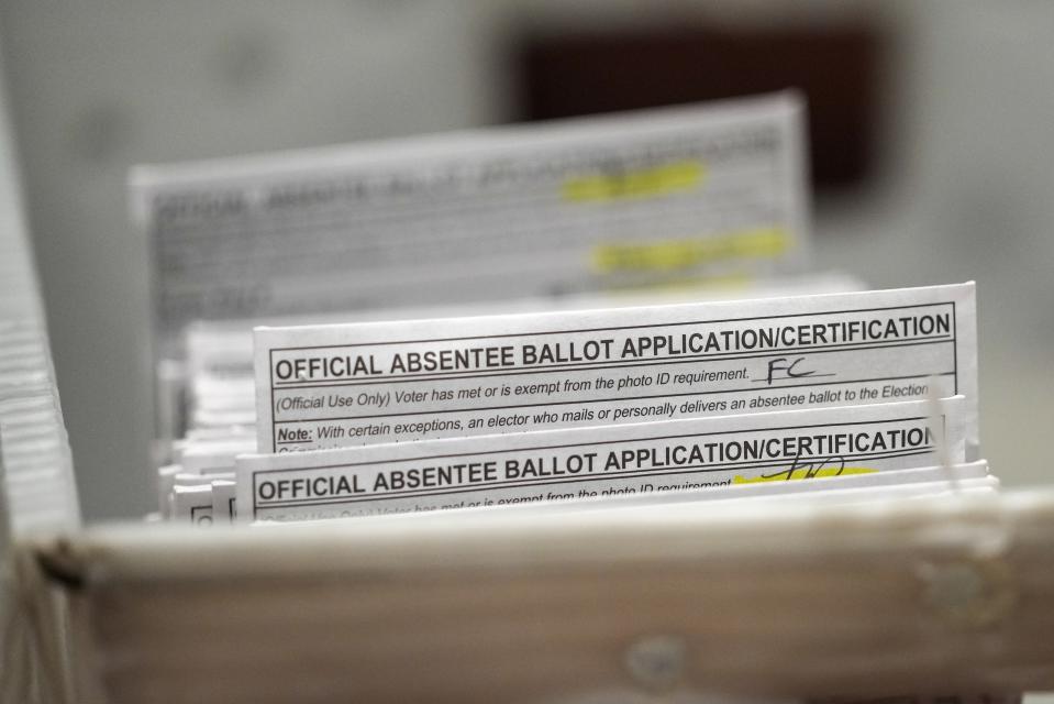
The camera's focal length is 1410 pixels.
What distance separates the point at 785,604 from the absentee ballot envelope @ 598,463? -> about 1.7 inches
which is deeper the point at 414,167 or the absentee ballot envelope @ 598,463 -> the point at 414,167
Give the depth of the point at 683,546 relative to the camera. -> about 8.9 inches
